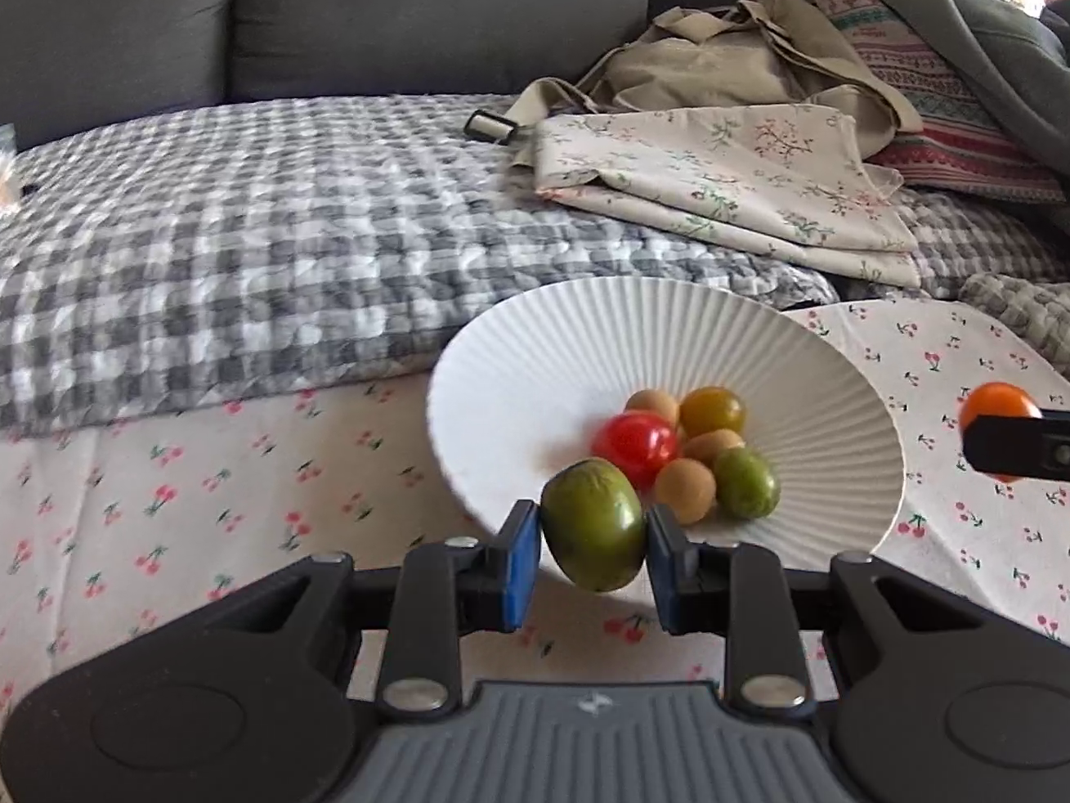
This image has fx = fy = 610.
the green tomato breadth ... 25 mm
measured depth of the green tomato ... 139 mm
